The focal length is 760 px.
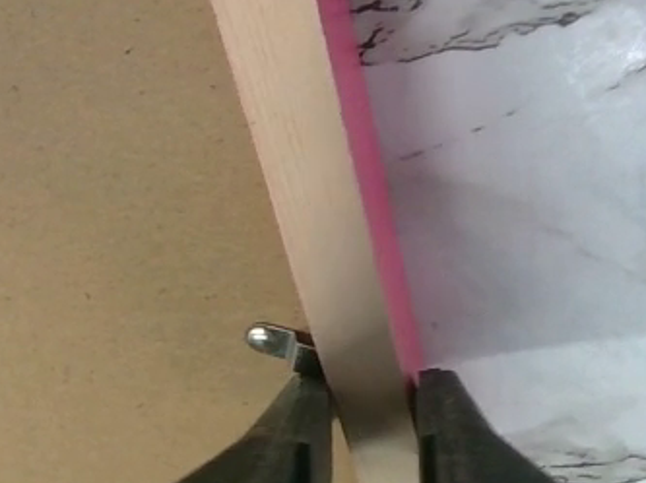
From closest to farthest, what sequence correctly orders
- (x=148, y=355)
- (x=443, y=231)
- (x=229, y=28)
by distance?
(x=229, y=28) → (x=443, y=231) → (x=148, y=355)

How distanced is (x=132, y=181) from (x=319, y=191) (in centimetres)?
3.9

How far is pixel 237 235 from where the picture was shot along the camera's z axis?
0.141 meters

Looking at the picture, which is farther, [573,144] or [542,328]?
[542,328]

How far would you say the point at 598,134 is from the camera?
0.405 ft

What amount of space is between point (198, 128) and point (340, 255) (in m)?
0.032

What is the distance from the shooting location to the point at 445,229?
0.138m

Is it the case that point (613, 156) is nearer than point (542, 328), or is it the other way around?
point (613, 156)

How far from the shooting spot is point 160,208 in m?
0.141

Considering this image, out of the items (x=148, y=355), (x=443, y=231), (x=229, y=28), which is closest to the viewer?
(x=229, y=28)

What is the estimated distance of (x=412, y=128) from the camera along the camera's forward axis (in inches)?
5.08

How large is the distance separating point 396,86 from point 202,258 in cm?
4.9

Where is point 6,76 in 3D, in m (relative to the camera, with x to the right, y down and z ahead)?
(-0.052, -0.027, 0.134)

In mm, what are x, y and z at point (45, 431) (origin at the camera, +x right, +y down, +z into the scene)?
(-62, 43, 177)

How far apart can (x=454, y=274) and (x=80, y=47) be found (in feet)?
0.247

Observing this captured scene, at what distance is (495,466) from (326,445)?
0.054 metres

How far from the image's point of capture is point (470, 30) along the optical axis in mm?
118

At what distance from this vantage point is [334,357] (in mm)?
133

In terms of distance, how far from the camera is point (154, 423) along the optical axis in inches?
6.73

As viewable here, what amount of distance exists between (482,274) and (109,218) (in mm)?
70

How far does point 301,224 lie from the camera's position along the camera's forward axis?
0.401ft

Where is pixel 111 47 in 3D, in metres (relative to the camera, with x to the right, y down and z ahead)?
(-0.033, -0.031, 0.127)
